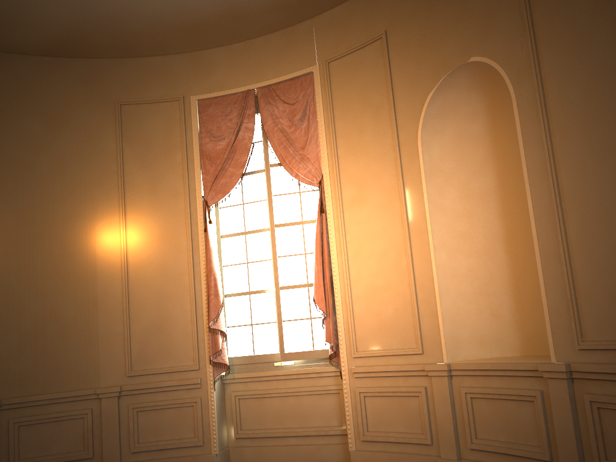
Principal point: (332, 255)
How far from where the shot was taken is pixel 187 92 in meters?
5.58

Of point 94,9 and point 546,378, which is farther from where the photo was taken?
point 94,9

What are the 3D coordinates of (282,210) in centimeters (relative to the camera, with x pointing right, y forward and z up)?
(-50, 531, 45)

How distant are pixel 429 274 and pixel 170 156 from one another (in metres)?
2.97

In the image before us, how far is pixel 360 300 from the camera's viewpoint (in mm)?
4727

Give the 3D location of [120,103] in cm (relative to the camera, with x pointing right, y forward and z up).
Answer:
(-220, 553, 158)

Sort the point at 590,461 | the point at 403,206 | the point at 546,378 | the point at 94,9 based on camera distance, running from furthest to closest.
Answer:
the point at 94,9 → the point at 403,206 → the point at 546,378 → the point at 590,461

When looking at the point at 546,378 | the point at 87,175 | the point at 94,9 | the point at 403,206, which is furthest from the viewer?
the point at 87,175

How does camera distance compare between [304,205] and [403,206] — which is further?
[304,205]

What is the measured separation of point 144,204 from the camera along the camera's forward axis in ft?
17.8

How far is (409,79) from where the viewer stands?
4.51 m

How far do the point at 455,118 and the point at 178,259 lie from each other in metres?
2.96

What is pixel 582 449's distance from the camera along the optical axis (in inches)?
127

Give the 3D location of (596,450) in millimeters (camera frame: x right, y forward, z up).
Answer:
(1542, 3119, -1141)

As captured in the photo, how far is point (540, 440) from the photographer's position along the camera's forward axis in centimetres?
350

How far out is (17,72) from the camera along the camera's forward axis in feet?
17.5

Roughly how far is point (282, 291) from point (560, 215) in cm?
275

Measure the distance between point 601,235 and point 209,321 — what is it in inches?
139

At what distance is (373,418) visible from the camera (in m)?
4.58

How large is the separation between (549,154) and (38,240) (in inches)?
181

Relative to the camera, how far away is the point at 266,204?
5476mm

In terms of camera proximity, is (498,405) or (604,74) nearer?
(604,74)

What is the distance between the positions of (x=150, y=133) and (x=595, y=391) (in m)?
4.67
